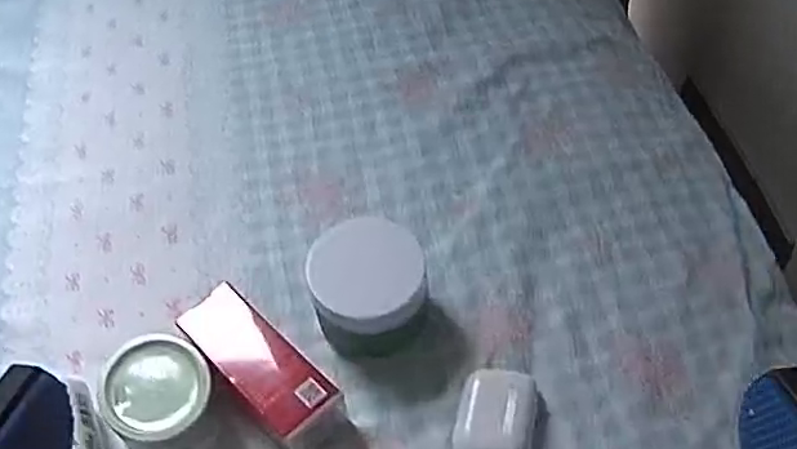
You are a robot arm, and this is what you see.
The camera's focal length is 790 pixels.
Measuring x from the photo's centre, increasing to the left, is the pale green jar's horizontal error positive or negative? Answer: Positive.
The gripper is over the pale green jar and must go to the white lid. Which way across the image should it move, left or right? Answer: Right.
